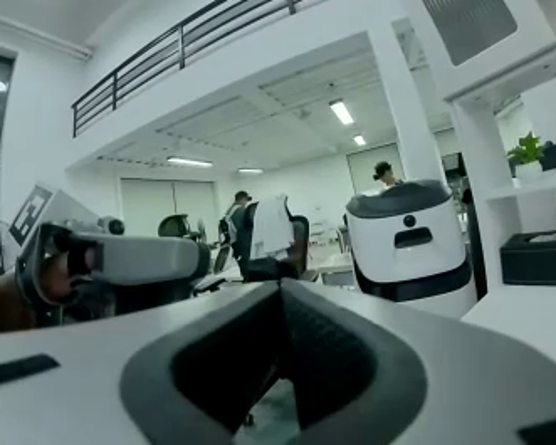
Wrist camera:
<question>Between the point at (46, 146) and the point at (281, 39), which is at greater depth?</question>
<answer>the point at (46, 146)</answer>
<question>Who is nearer to the camera, the point at (415, 294) or the point at (162, 145)?</question>
<answer>the point at (415, 294)</answer>
<question>Tell me the distance from the viewpoint to the point at (153, 242).</question>
<answer>0.6 ft</answer>
<question>I'm checking: the point at (68, 162) further than 6 ft from the camera?</question>
<answer>yes</answer>
<question>Estimate the camera's range to the point at (86, 198).</question>
<answer>13.7 ft</answer>
<question>how far the point at (46, 146) from the point at (281, 39)</question>
<answer>14.5 ft</answer>
<question>Between the point at (162, 145) and the point at (415, 294), how far is it?</question>
<answer>14.3 ft</answer>
